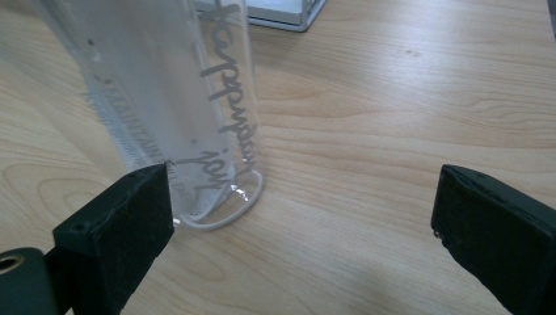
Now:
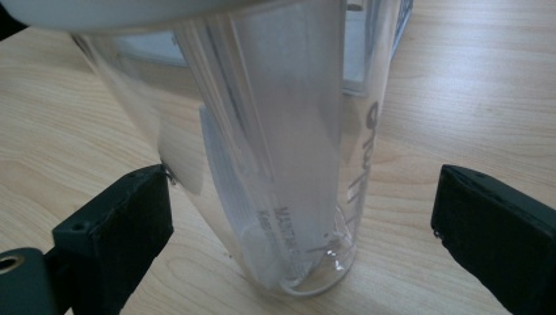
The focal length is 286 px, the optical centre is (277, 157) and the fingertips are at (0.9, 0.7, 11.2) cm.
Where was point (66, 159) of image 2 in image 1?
out of view
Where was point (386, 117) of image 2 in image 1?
[310, 56]
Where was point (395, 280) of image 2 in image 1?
[303, 205]
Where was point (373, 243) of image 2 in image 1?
[280, 171]
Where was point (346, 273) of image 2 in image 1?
[253, 201]
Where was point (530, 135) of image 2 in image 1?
[440, 75]
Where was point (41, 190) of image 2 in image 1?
out of view
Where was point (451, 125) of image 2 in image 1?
[370, 64]
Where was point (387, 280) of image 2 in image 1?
[295, 205]
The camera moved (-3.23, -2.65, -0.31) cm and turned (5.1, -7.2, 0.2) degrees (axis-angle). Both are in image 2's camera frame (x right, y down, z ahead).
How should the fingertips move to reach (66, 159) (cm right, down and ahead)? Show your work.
Same point in image 1: out of view, so can't triangulate
Depth by eye ≈ 25.7 cm
Right of the camera ≈ -19.2 cm
Down from the camera ≈ 0.2 cm
From the fingertips = (right, down, depth) − fingertips = (-19.2, 0.2, 25.7) − (0.9, 0.7, 11.2) = (-20.1, -0.5, 14.5) cm
Between the fingers? no
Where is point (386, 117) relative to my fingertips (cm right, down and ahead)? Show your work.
Same point in image 1: (310, 56)
Lens distortion: small
With the camera's turn undone = (310, 56) rotated by (-5.1, 7.2, -0.2) degrees = (345, 82)
Disparity in x = 345 − 386 = -41 px
Pixels from centre = 345 − 277 = 68 px
Depth = (focal length × move right − pixels from centre × move ahead) / disparity = (286 × (-3.23) − 68 × (-0.31)) / (-41) = (-923.78 − (-21.08)) / (-41) = -902.7 / (-41) = 22.0 cm
Right of the camera = (x − centre x) × depth / focal length = (386 − 277) × 22.0 / 286 = 8.4 cm
Down from the camera = (y − centre y) × depth / focal length = (117 − 157) × 22.0 / 286 = -3.1 cm
From the fingertips = (right, down, depth) − fingertips = (8.4, -3.1, 22.0) − (0.9, 0.7, 11.2) = (7.5, -3.8, 10.8) cm
Between the fingers? no
